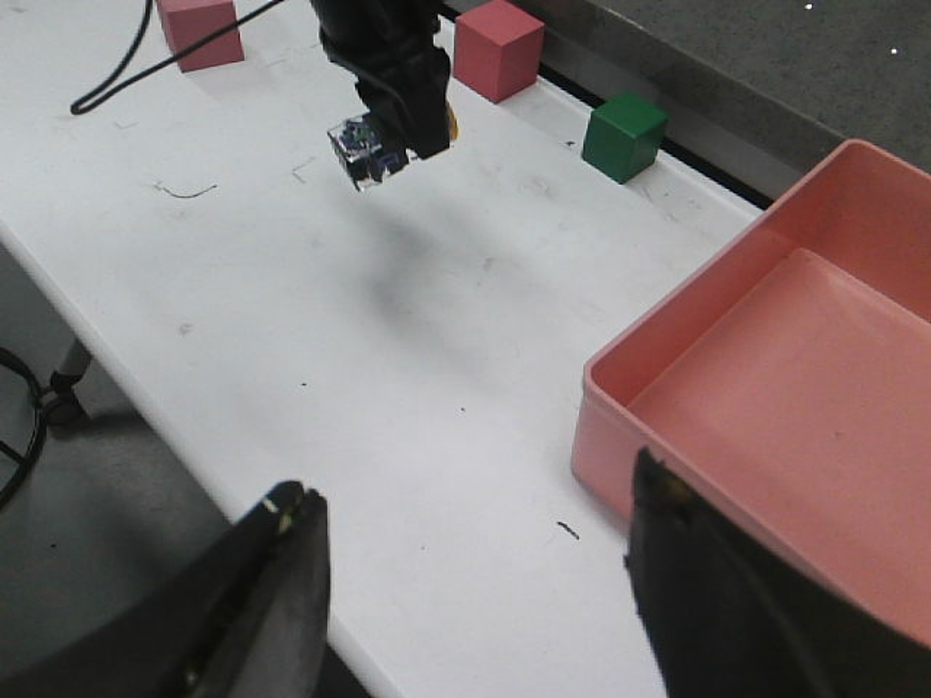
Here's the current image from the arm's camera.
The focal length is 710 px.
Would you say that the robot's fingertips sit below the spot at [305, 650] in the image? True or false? False
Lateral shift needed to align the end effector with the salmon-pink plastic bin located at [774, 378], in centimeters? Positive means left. -21.2
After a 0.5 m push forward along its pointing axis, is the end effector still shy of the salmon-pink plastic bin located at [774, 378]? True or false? False
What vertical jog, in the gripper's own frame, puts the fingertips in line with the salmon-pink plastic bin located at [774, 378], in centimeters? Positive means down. 13.5
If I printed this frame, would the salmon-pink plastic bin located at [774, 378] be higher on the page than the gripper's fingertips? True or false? True
